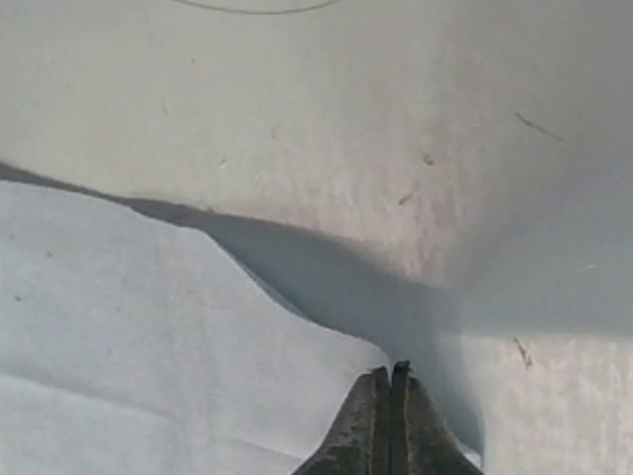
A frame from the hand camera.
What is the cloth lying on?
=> A pale, light-coloured surface
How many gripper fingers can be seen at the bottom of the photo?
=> Two
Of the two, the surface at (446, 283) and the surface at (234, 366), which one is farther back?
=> the surface at (234, 366)
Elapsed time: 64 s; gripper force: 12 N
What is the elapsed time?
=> The elapsed time is 64 s.
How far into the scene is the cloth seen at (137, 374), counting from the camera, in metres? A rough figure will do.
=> ~0.20 metres
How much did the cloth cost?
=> The photo can't show what the cloth cost.
